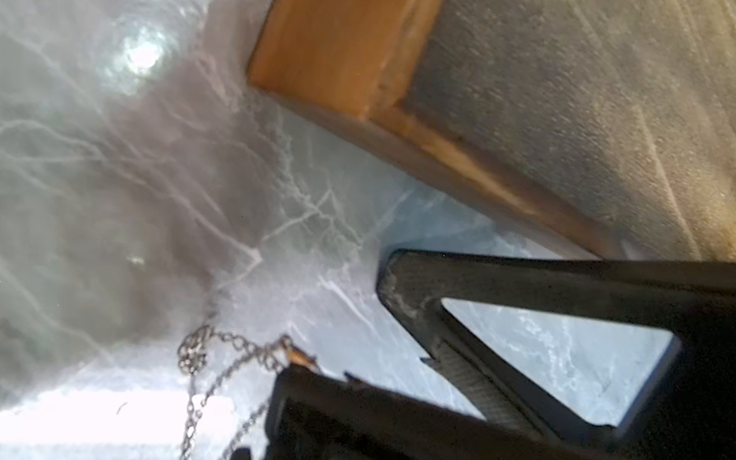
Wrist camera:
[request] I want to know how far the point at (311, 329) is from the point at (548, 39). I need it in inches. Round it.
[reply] My estimate is 4 inches.
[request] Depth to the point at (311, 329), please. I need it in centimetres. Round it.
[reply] It's 13 centimetres away.
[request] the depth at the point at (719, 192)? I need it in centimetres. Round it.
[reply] Around 26 centimetres.
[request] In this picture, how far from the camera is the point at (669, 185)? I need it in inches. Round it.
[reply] Close to 9 inches.
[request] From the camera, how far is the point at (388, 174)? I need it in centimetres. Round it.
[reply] That's 13 centimetres.
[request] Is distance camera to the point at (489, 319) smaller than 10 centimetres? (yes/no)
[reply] no
